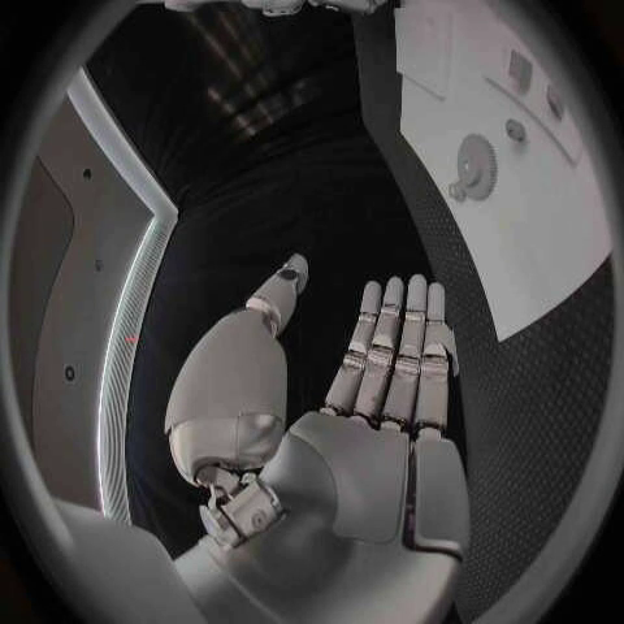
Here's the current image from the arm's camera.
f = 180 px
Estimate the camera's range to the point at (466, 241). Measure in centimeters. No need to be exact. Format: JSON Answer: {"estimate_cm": 18}
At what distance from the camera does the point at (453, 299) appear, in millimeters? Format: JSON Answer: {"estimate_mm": 234}
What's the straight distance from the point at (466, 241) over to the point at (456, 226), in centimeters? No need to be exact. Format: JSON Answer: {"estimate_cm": 3}
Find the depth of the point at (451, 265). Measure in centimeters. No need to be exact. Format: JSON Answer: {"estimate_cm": 23}
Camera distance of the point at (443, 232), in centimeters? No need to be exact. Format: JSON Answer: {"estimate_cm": 23}
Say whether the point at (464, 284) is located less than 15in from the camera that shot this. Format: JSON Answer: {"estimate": true}
